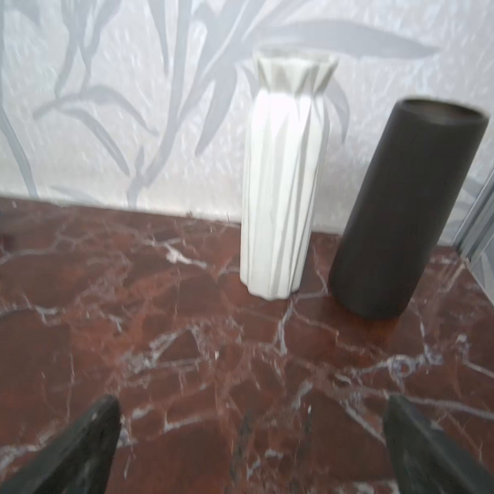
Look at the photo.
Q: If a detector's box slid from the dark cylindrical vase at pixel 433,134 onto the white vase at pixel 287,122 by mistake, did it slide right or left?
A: left
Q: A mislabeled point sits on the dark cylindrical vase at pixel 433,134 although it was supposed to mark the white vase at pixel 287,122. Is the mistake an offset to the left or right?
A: right
